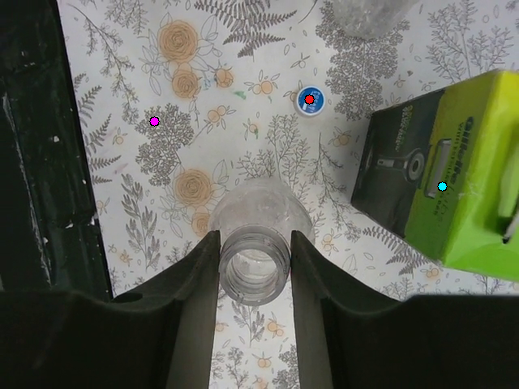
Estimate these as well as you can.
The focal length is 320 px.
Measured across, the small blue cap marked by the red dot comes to 2.6 centimetres.
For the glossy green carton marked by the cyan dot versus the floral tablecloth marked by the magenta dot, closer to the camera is the glossy green carton.
